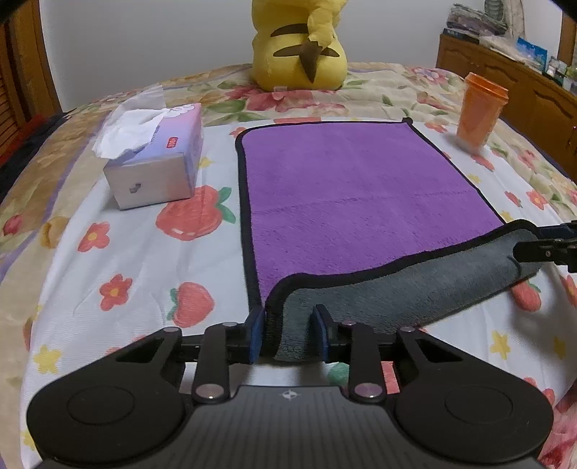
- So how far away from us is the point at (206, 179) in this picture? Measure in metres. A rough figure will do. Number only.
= 0.28
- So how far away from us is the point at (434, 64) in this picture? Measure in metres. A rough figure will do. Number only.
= 1.40
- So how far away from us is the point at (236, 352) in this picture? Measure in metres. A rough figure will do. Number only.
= 0.09
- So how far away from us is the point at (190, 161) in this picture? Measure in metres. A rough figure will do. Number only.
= 0.25
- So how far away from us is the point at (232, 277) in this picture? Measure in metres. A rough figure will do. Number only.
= 0.20
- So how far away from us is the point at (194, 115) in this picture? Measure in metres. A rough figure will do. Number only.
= 0.29
